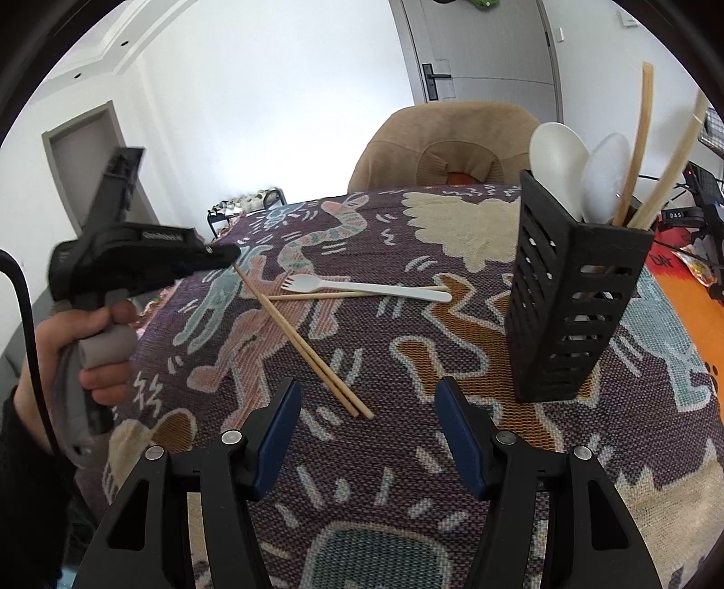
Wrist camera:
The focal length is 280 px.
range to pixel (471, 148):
531 millimeters
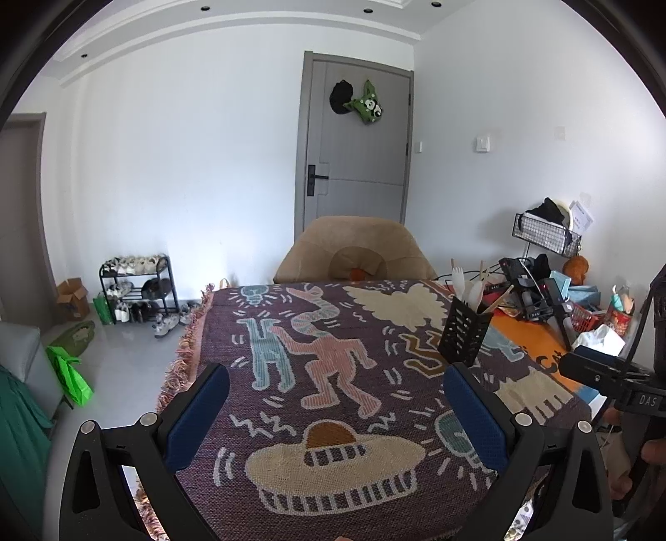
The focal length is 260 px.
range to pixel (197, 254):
1750 millimeters
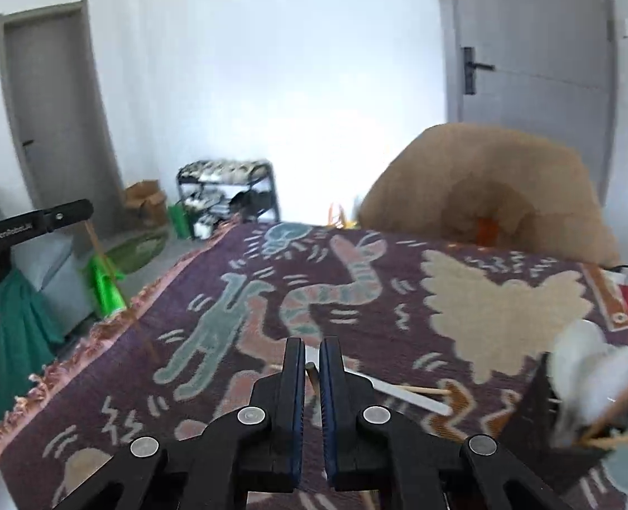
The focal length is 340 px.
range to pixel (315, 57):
1570 millimeters
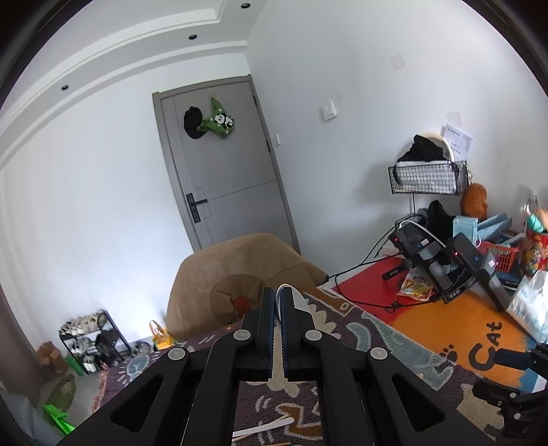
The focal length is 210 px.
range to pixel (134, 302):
1448 millimeters
